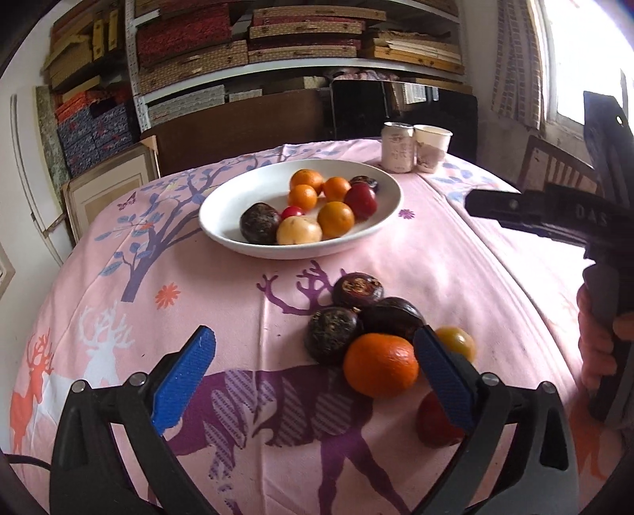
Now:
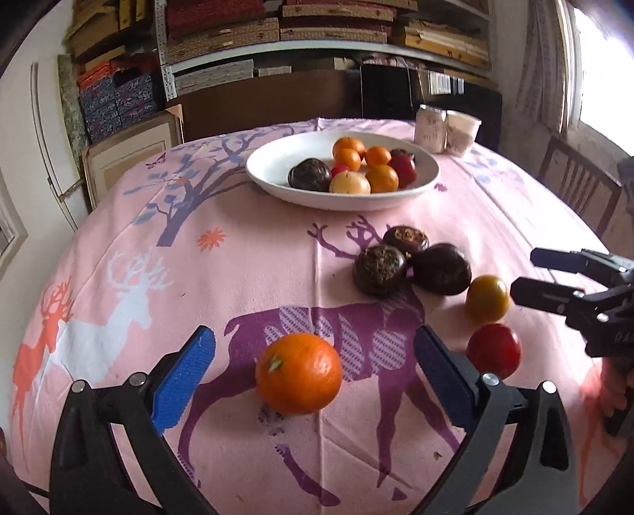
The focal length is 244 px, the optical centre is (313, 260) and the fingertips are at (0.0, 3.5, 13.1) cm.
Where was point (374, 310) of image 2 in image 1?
[319, 373]
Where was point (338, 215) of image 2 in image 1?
[289, 262]
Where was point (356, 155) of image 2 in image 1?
[311, 191]
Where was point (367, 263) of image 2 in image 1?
[315, 331]
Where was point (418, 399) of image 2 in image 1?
[362, 463]
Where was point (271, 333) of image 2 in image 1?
[217, 397]
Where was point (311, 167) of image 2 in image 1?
[257, 215]
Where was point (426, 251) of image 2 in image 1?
[377, 306]
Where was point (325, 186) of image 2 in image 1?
[272, 234]
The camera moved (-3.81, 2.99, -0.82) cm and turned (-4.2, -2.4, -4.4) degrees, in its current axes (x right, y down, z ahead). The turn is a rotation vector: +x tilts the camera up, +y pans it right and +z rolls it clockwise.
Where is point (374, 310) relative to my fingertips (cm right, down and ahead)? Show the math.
Same point in image 1: (319, 373)
Lens distortion: small
Without the rotation = (319, 373) rotated by (4.2, 2.4, 4.4) degrees = (321, 353)
Shift in x = 321 - 374 = -53 px
Pixels from centre = 321 - 313 = 8 px
Depth = (focal length · move right - pixels from centre · move ahead) / shift = (244 · (-3.81) - 8 · (-0.82)) / (-53) = (-929.64 - (-6.56)) / (-53) = -923.08 / (-53) = 17.4 cm
Right of the camera ≈ 4.5 cm
Down from the camera ≈ 3.7 cm
Offset = (right, down, depth) - fingertips = (4.5, 3.7, 17.4) - (0.0, 3.5, 13.1) = (4.5, 0.2, 4.3) cm
Between the fingers? no
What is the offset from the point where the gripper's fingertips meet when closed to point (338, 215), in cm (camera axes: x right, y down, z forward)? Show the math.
Same point in image 1: (289, 262)
Lens distortion: small
Without the rotation = (289, 262) rotated by (4.2, 2.4, 4.4) degrees = (300, 243)
Shift in x = 300 - 338 = -38 px
Pixels from centre = 300 - 313 = -13 px
Depth = (focal length · move right - pixels from centre · move ahead) / shift = (244 · (-3.81) - (-13) · (-0.82)) / (-38) = (-929.64 - 10.66) / (-38) = -940.3 / (-38) = 24.7 cm
Right of the camera = (x - centre x) · depth / focal length = (338 - 313) · 24.7 / 244 = 2.5 cm
Down from the camera = (y - centre y) · depth / focal length = (215 - 260) · 24.7 / 244 = -4.6 cm
Offset = (right, down, depth) - fingertips = (2.5, -4.6, 24.7) - (0.0, 3.5, 13.1) = (2.5, -8.1, 11.6) cm
Between the fingers? no
